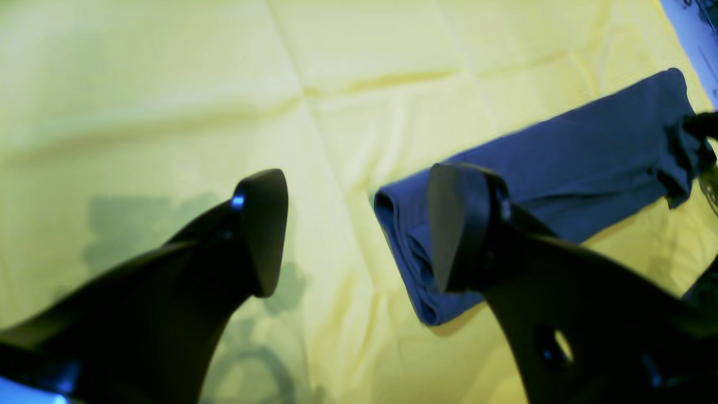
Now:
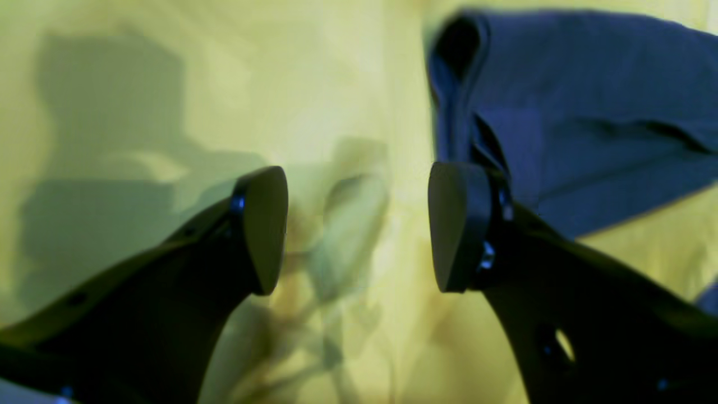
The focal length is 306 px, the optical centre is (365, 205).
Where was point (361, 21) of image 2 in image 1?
[338, 201]
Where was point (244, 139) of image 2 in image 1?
[293, 280]
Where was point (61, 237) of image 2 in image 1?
[217, 354]
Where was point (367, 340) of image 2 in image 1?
[387, 382]
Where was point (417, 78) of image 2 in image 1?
[375, 219]
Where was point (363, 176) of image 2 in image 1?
[359, 282]
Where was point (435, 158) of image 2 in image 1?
[398, 259]
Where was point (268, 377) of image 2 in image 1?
out of view
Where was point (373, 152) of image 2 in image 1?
[361, 267]
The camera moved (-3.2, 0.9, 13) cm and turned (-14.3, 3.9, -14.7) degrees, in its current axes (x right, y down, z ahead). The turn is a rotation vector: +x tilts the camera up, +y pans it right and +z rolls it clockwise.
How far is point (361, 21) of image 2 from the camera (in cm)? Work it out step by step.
Match in image 1: (338, 201)
Lens distortion: small
With the camera's turn undone = (338, 201) rotated by (14.3, -3.9, 14.7) degrees = (328, 113)
Parallax in y = 113 − 21 = 92 px
Pixels from centre = 113 − 205 = -92 px
Depth = (focal length × move down − pixels from centre × move ahead) ÷ parallax = (306 × 0.9 − (-92) × 13) ÷ 92 = (275.4 − (-1196)) ÷ 92 = 1471.4 ÷ 92 = 16.0 cm
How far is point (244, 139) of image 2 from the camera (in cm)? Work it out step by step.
Match in image 1: (293, 280)
Lens distortion: small
With the camera's turn undone = (293, 280) rotated by (14.3, -3.9, 14.7) degrees = (266, 180)
Parallax in y = 180 − 139 = 41 px
Pixels from centre = 180 − 205 = -25 px
Depth = (focal length × move down − pixels from centre × move ahead) ÷ parallax = (306 × 0.9 − (-25) × 13) ÷ 41 = (275.4 − (-325)) ÷ 41 = 600.4 ÷ 41 = 14.6 cm
